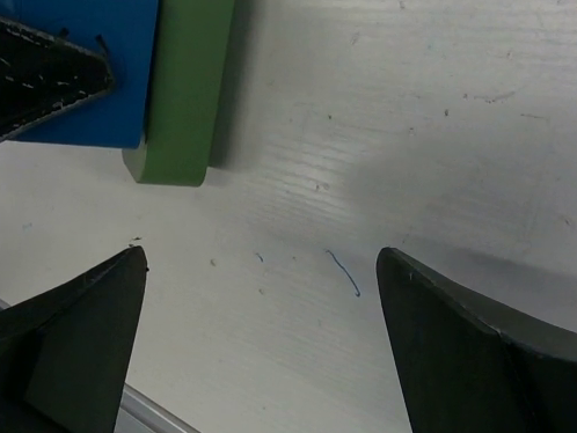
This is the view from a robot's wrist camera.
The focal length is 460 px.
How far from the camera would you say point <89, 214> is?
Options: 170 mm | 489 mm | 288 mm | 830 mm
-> 288 mm
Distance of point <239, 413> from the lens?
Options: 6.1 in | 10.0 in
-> 10.0 in
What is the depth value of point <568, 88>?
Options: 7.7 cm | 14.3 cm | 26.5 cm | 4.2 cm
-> 14.3 cm
